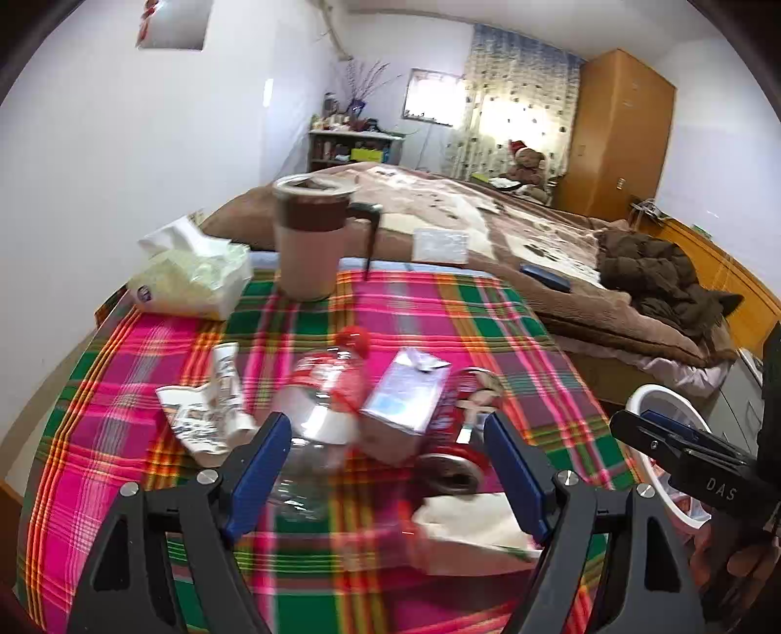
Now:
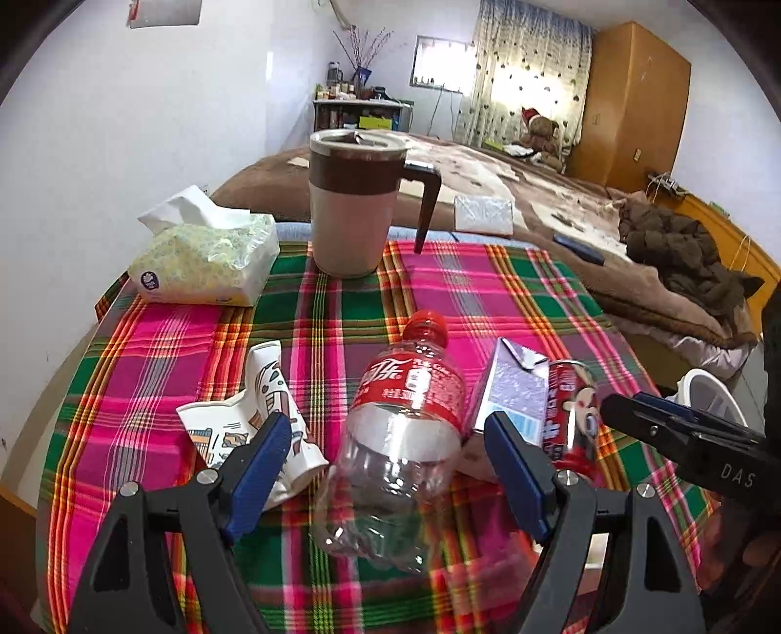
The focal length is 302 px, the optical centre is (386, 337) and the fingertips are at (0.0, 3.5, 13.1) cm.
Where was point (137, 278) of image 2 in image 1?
[134, 292]
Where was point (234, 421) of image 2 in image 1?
[198, 402]
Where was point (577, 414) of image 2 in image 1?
[472, 411]
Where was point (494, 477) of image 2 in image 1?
[396, 461]
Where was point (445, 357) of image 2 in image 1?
[363, 363]
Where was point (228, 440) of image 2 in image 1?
[191, 413]
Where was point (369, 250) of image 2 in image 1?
[322, 278]
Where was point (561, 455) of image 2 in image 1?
[450, 443]
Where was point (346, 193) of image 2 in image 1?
[302, 230]
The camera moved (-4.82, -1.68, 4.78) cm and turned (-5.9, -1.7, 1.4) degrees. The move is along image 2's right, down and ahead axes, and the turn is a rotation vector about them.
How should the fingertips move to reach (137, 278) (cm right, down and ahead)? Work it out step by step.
Match in image 1: (134, 292)
Lens distortion: too large to triangulate
Depth by eye ≈ 20.6 cm
Right of the camera ≈ -23.3 cm
Down from the camera ≈ -5.5 cm
From the fingertips = (right, down, depth) - fingertips = (-23.3, -5.5, 20.6) - (0.0, 3.5, 13.1) = (-23.3, -9.0, 7.5) cm
Between the fingers? no
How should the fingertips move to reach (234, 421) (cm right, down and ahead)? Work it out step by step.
Match in image 1: (198, 402)
Lens distortion: too large to triangulate
Depth by eye ≈ 15.5 cm
Right of the camera ≈ -8.9 cm
Down from the camera ≈ 4.9 cm
From the fingertips = (right, down, depth) - fingertips = (-8.9, 4.9, 15.5) - (0.0, 3.5, 13.1) = (-8.9, 1.4, 2.4) cm
Between the fingers? no
